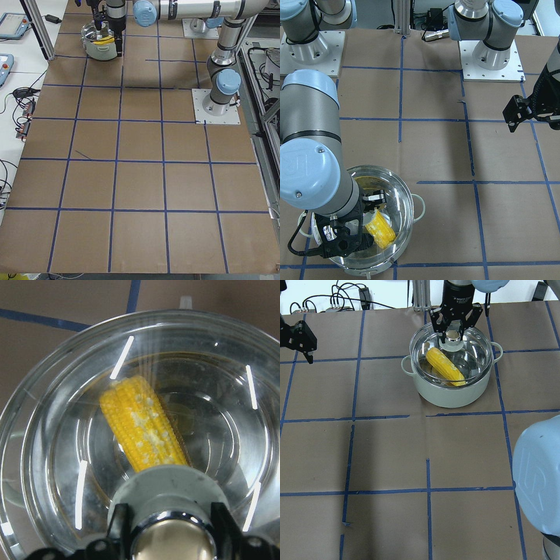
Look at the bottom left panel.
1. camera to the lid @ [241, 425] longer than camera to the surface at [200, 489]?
yes
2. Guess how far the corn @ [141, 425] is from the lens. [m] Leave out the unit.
0.233
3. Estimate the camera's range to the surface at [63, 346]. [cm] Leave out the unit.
18.9
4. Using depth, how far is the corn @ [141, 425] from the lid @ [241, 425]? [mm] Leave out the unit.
96
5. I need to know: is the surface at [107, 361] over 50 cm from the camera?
no
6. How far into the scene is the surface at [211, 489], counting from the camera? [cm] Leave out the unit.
15.3
